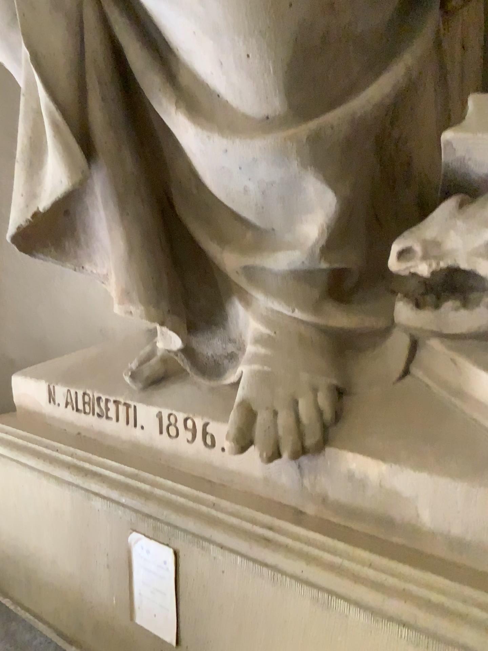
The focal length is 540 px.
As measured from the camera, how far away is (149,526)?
3.74ft

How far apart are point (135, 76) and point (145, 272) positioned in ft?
1.21

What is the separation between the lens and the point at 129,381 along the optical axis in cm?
133

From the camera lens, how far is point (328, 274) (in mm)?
1085

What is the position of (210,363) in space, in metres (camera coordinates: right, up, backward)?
(-0.08, -0.09, -1.25)

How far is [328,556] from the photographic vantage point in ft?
2.88

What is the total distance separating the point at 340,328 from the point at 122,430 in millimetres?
593

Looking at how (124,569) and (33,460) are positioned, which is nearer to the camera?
(124,569)

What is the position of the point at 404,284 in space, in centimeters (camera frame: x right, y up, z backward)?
(32, 8, -111)

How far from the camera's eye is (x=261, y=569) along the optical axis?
954 mm

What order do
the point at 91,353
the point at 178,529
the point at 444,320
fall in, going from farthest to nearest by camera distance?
the point at 91,353
the point at 178,529
the point at 444,320

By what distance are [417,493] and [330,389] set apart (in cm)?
24

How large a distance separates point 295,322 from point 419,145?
0.50m

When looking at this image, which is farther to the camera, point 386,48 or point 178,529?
point 178,529

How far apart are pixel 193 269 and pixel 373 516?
0.64 meters

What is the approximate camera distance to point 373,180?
116cm

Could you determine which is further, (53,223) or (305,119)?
(53,223)

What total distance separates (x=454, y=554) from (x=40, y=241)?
3.22 ft

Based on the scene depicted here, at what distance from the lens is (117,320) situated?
2.42 metres

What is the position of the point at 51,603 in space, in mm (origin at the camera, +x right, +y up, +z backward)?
(-506, -727, -1420)

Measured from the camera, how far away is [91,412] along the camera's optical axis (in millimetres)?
1383

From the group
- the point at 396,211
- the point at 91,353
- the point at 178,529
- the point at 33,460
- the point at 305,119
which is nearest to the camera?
the point at 305,119

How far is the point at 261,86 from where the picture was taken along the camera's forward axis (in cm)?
85
